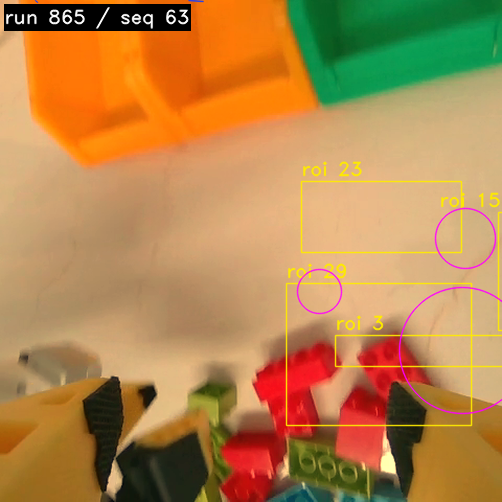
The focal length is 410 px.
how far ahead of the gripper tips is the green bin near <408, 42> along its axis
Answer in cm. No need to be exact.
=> 20
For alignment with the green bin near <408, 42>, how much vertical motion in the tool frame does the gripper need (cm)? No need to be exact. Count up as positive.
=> 7
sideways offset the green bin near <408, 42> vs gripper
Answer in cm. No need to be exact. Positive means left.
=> -9
